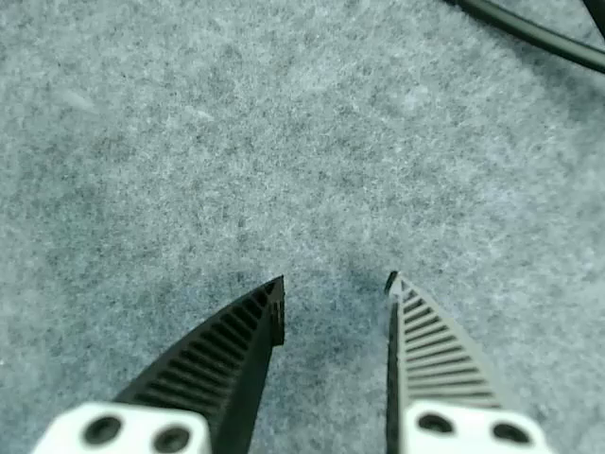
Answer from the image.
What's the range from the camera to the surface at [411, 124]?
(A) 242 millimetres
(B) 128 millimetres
(B)
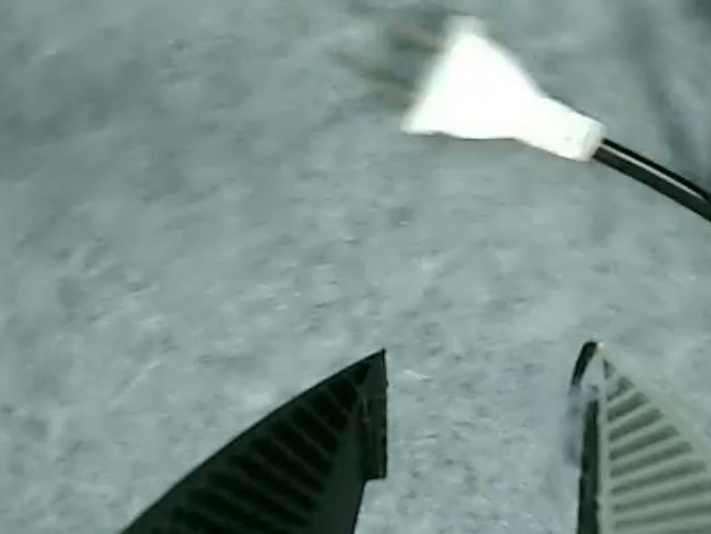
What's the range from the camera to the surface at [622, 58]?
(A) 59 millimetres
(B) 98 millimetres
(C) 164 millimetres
(C)
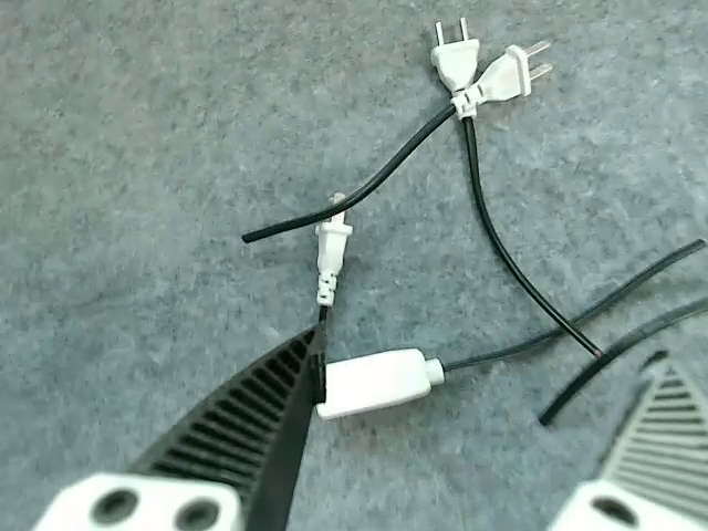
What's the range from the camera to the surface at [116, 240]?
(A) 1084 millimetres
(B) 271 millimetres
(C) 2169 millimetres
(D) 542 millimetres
(B)
